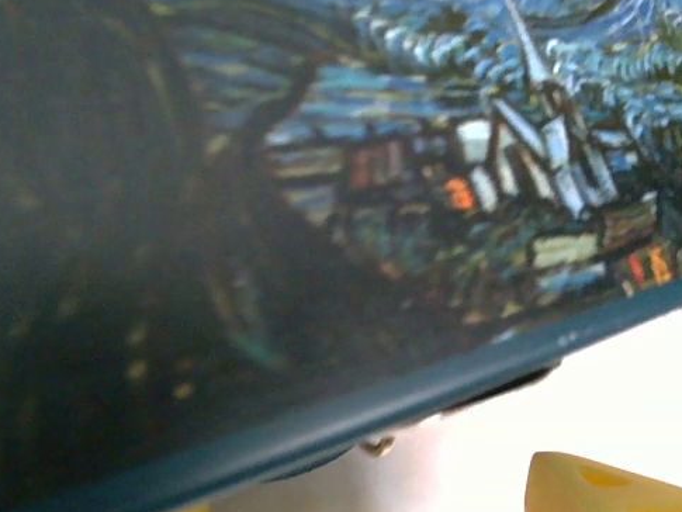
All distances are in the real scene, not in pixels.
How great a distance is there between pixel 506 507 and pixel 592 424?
0.036 meters

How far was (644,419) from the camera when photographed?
150 millimetres

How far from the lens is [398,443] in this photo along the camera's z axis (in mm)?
117

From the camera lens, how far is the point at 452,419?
0.124 meters

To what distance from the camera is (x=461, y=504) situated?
0.387 feet

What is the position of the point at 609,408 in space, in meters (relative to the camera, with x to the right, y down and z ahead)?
(0.073, 0.041, 0.145)

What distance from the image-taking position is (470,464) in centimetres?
12.2

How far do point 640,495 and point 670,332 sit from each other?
0.113m

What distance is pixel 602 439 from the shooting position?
0.141 metres

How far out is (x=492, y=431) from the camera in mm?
127

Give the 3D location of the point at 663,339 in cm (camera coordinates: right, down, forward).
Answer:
(9.9, 2.6, 16.4)

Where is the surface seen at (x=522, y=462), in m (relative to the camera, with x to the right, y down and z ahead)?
(0.043, 0.049, 0.128)

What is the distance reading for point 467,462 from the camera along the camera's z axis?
122 millimetres

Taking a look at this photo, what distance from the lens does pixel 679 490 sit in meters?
0.073

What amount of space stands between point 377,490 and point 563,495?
44 mm
